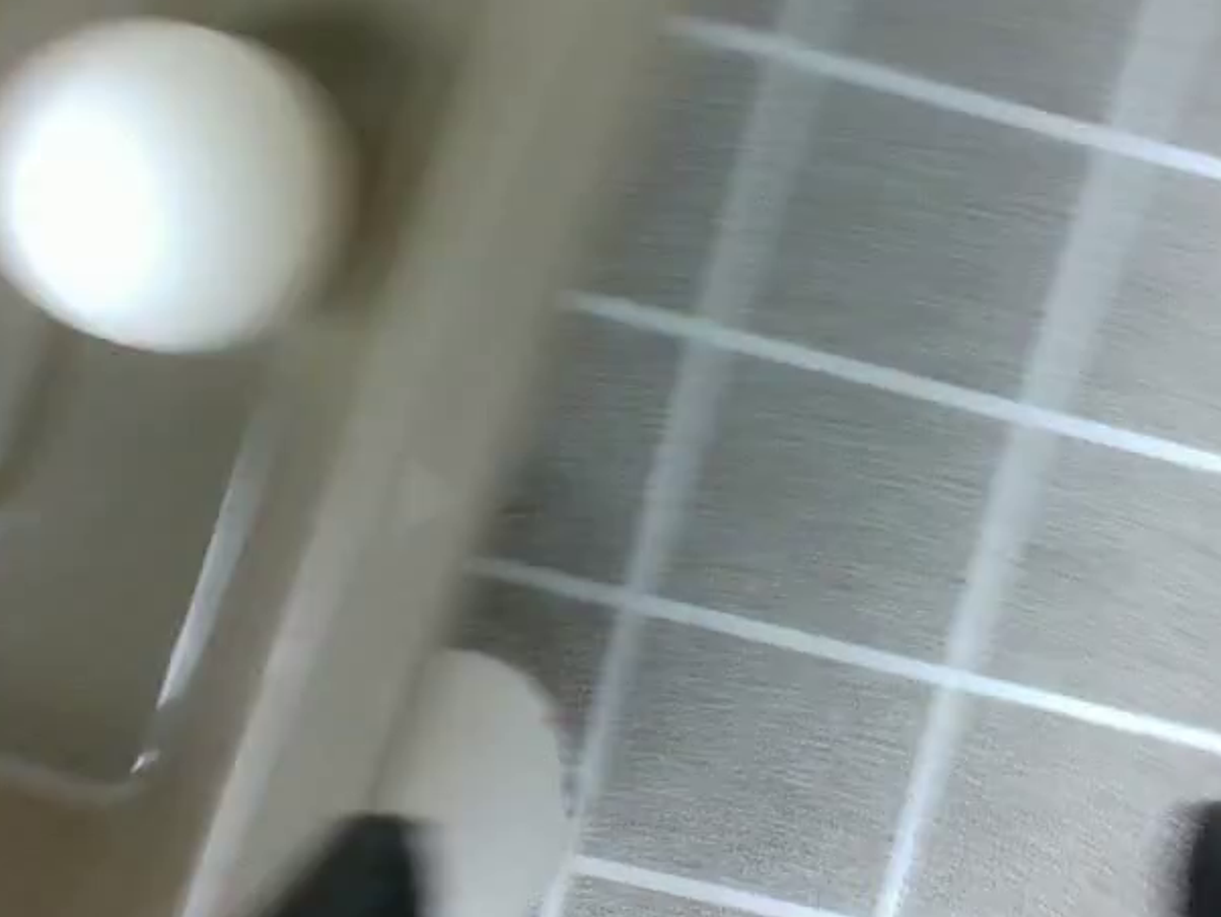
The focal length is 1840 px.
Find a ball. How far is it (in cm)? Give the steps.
Pixel: (163, 149)
Edges: (119, 341), (197, 26)
Span in the image = √((197 - 119)² + (341 - 26)²) = 325 px
Physical span ≈ 3.9 cm
Depth = focal length × physical span / span in the image = 1840 × 3.9 / 325 = 22.1 cm
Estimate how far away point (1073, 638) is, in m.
0.263
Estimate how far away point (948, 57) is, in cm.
25.1
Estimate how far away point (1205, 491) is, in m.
0.260
